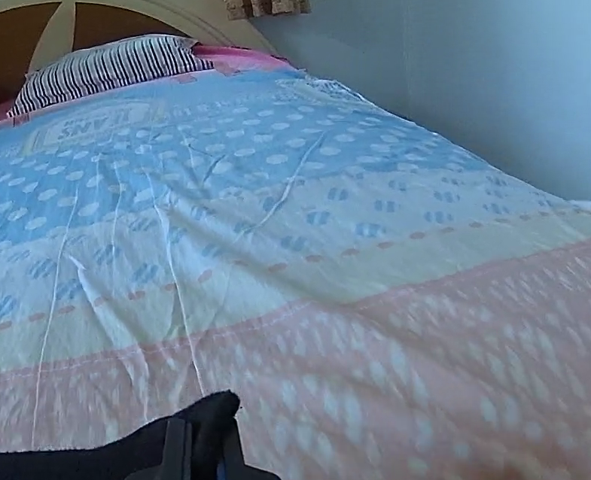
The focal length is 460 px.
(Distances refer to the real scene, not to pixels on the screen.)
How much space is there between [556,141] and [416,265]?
118.8 cm

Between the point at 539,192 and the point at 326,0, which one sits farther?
the point at 326,0

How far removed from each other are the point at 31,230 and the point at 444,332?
479 mm

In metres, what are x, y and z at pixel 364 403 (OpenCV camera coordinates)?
(0.042, 0.092, 0.252)

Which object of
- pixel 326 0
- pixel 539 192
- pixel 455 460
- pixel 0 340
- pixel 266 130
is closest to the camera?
pixel 455 460

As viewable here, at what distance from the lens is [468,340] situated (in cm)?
28.9

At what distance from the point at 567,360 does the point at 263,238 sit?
0.938 feet

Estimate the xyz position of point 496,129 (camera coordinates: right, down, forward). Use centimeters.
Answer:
(73.6, -41.2, 152.9)

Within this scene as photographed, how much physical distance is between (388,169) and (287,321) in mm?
310

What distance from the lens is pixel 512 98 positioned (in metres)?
1.403

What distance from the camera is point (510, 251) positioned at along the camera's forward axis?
377mm

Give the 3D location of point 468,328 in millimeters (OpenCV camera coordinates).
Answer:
(121, 56, 299)

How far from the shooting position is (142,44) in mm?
1363

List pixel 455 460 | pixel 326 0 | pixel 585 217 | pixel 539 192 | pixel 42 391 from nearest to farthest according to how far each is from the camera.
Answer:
pixel 455 460 < pixel 42 391 < pixel 585 217 < pixel 539 192 < pixel 326 0

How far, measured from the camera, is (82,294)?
0.380 metres

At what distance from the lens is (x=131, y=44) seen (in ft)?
4.469

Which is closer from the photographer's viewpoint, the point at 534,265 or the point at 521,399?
the point at 521,399

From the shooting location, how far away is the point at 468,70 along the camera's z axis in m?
1.584

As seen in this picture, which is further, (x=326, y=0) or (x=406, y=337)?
(x=326, y=0)

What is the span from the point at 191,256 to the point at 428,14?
1.738 meters

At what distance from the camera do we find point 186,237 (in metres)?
0.449

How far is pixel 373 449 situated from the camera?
223 millimetres

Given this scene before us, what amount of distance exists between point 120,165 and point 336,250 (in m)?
0.402
